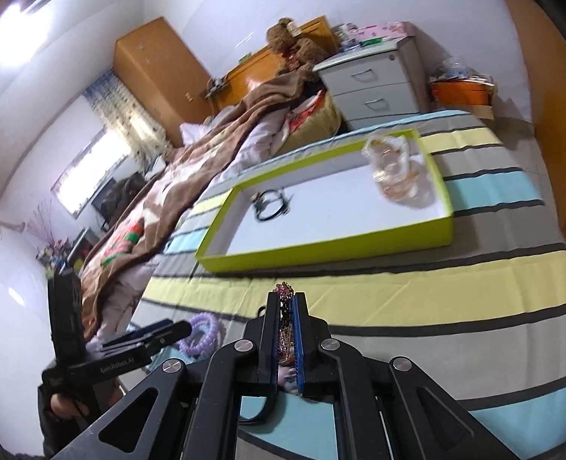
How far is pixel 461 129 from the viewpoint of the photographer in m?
0.22

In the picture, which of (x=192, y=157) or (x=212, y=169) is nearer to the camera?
(x=212, y=169)

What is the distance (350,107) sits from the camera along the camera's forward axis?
920 millimetres

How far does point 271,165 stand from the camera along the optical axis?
43.1 cm

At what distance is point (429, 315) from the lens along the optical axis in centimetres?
12.7

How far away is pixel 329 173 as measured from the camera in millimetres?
302

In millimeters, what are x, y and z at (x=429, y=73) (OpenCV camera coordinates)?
(750, -823, 806)

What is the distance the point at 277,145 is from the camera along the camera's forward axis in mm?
862

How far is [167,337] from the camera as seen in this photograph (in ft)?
0.60

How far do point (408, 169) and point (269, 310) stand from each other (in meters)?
0.18

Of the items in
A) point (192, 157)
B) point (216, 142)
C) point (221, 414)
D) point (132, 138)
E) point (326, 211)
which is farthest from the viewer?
point (132, 138)

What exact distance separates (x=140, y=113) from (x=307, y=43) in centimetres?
221.7

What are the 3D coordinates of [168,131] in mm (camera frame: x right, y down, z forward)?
(-1337, -1164, 2301)

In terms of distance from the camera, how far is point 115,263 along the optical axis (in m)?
0.63

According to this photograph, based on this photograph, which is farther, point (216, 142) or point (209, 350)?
point (216, 142)

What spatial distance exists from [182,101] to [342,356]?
240.6cm

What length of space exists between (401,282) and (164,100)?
7.889ft

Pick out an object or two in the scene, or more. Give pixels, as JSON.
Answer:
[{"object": "pink beaded bracelet", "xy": [284, 290]}]
